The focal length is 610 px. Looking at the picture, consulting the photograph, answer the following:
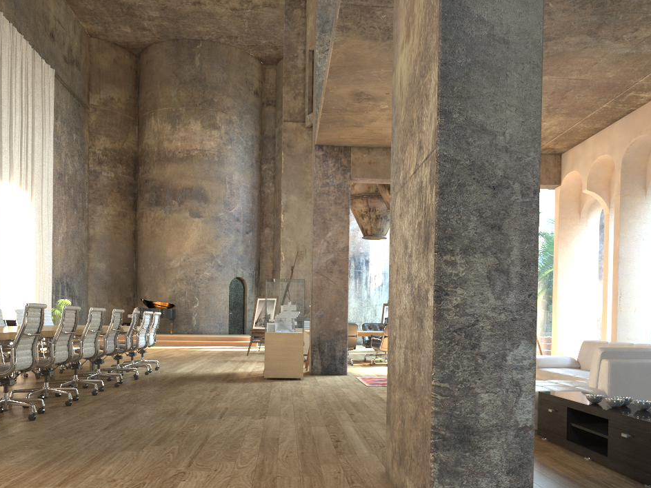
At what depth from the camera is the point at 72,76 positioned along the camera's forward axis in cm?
2232

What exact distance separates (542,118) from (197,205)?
16757 millimetres

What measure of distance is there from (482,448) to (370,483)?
3.27ft

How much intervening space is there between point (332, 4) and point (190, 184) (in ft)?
46.3

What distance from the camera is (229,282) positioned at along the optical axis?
78.1 ft

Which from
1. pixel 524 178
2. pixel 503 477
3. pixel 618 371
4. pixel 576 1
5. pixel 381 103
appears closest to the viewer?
pixel 503 477

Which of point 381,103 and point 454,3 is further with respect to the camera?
point 381,103

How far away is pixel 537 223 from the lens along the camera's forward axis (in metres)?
2.58

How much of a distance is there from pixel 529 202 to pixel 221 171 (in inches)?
876

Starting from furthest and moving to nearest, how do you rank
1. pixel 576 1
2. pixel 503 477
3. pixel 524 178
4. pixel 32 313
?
pixel 576 1, pixel 32 313, pixel 524 178, pixel 503 477

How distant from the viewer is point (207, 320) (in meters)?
23.2

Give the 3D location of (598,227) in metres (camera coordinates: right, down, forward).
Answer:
(13.64, -0.82, 30.55)

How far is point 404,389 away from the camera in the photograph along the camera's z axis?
9.94 feet

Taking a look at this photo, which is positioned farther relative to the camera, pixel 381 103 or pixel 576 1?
pixel 381 103

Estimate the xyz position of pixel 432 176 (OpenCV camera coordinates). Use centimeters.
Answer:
(45, -28, 265)

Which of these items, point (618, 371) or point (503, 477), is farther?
point (618, 371)

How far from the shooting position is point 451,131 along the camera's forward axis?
2.60m

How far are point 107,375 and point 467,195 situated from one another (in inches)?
261

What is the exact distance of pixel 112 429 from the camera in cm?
477

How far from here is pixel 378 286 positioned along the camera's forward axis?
80.1ft

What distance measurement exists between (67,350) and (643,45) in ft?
22.6

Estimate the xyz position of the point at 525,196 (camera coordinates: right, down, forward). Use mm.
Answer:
(837, -194, 2590)

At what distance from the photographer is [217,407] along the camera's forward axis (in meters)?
6.10
